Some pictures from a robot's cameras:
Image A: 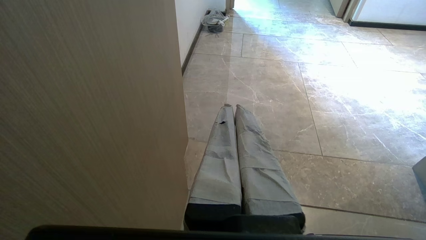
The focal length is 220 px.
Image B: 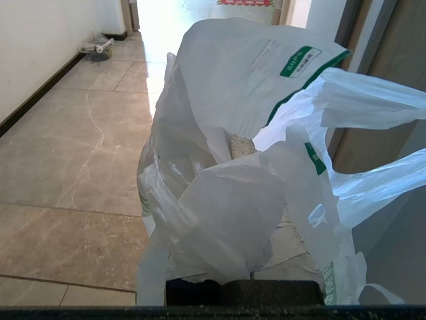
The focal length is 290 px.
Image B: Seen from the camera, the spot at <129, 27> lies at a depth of 2240 mm.
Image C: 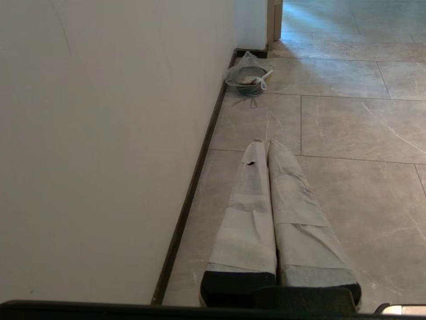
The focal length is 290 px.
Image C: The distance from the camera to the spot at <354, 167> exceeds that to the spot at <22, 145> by 659 mm.
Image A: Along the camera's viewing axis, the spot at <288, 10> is 2307 mm out.
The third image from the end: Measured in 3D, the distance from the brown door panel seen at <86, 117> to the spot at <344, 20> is 2604 mm.
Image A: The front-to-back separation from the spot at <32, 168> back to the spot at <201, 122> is 949 mm.
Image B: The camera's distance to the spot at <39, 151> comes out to 1197 mm.
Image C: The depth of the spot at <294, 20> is 2006 mm.
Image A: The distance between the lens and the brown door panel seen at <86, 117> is 216 mm.
